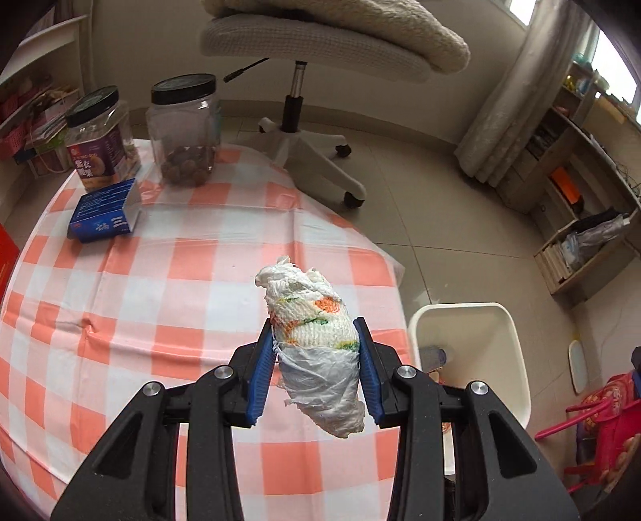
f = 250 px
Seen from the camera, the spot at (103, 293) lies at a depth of 21.4 centimetres.
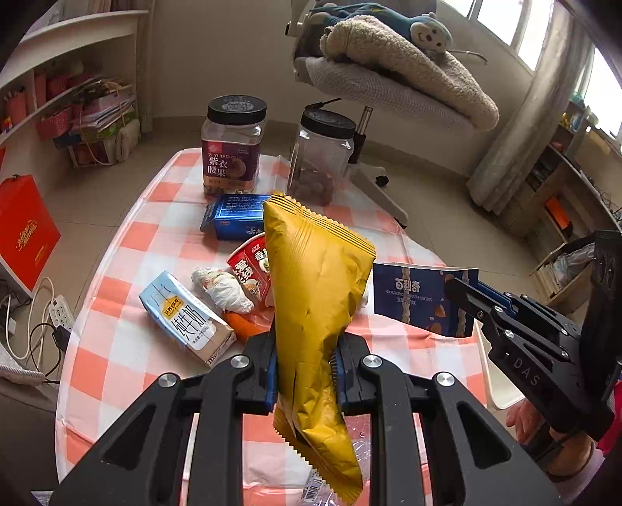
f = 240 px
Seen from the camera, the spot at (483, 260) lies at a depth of 93.8 centimetres.
